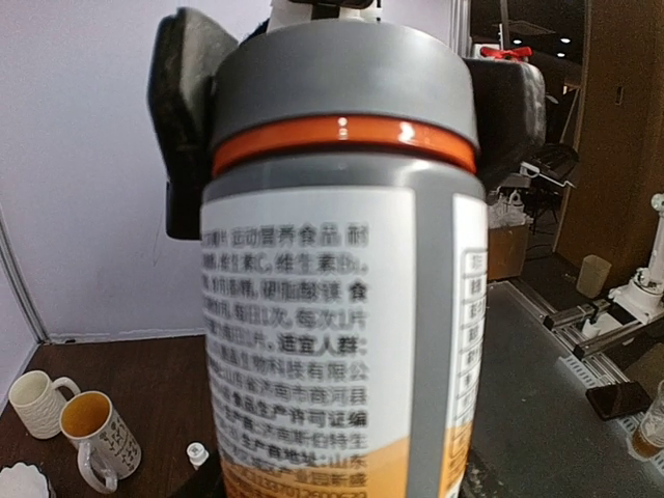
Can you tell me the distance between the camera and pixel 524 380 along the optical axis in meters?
0.58

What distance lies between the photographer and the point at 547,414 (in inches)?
19.65

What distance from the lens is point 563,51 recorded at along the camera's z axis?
11.225 feet

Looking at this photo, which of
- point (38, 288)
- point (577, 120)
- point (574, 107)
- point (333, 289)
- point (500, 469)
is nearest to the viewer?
point (333, 289)

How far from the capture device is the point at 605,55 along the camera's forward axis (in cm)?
177.8

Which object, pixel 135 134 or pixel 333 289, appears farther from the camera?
pixel 135 134

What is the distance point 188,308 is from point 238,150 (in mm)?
770

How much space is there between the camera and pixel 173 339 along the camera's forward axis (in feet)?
2.23

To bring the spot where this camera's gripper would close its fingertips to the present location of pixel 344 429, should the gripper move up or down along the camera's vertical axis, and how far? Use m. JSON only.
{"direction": "up", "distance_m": 0.029}

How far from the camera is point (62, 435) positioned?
42.4 centimetres

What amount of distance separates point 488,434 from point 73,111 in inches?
37.11

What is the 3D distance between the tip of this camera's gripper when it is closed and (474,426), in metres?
0.51

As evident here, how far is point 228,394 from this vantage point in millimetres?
53

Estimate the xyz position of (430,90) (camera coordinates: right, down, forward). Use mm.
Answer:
(14, -27, 51)

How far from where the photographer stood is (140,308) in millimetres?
709

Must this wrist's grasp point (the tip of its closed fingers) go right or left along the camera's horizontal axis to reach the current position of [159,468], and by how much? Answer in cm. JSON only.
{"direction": "left", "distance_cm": 27.7}

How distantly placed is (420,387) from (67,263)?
84.4 centimetres

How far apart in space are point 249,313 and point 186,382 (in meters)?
0.64

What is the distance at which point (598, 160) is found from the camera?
209.5cm

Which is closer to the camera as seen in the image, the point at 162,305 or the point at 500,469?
the point at 500,469

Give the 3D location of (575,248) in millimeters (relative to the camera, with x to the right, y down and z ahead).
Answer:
(1932, -93, 2448)

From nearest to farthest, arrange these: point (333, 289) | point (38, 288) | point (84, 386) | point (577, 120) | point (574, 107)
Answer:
point (333, 289) < point (84, 386) < point (38, 288) < point (577, 120) < point (574, 107)

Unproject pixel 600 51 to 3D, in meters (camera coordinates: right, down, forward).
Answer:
(1.953, -1.573, 1.809)

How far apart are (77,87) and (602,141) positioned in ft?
9.74

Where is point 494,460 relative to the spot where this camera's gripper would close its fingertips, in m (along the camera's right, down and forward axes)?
(0.231, 0.251, 0.343)

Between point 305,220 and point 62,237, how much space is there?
812 millimetres

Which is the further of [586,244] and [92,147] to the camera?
[586,244]
